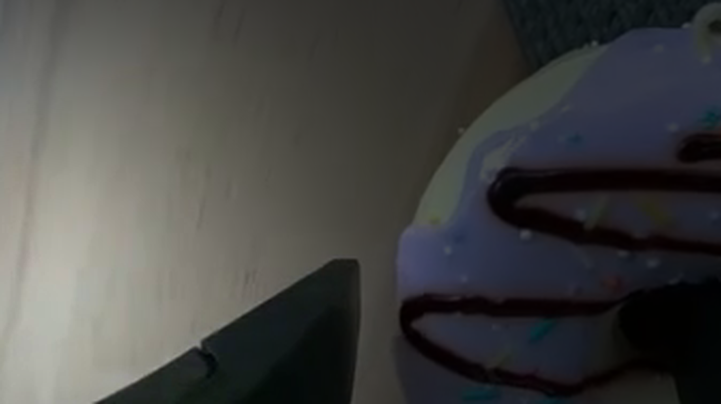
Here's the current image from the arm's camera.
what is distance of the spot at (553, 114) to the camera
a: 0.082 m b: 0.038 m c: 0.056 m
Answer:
a
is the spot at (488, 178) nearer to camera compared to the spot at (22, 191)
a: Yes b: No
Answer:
a
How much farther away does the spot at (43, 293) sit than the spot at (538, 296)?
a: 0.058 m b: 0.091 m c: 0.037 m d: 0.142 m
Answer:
a
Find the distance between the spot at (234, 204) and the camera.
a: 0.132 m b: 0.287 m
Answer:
a
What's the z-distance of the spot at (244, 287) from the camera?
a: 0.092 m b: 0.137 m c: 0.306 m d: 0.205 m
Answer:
b
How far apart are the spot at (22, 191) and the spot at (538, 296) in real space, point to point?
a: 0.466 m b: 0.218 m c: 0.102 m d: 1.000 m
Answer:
c
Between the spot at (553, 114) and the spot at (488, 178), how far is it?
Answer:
0.011 m.
